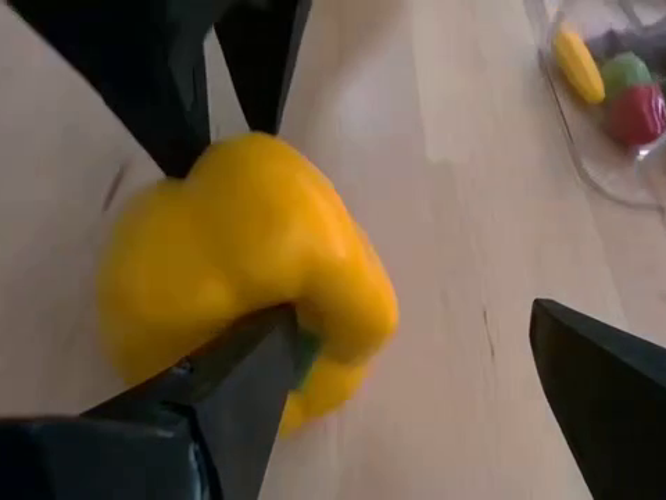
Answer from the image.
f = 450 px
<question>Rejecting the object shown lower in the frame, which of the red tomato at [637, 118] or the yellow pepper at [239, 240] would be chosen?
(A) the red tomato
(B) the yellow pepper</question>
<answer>A</answer>
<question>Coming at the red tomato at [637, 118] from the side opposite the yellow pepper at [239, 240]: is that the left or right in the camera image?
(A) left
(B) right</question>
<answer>B</answer>
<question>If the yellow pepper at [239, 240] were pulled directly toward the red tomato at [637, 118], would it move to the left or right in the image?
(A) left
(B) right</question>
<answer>B</answer>
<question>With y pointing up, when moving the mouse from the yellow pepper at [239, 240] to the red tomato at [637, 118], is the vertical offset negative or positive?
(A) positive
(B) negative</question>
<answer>A</answer>
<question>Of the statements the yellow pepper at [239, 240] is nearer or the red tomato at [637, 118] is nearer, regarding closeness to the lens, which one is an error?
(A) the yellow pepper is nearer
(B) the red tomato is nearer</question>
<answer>B</answer>
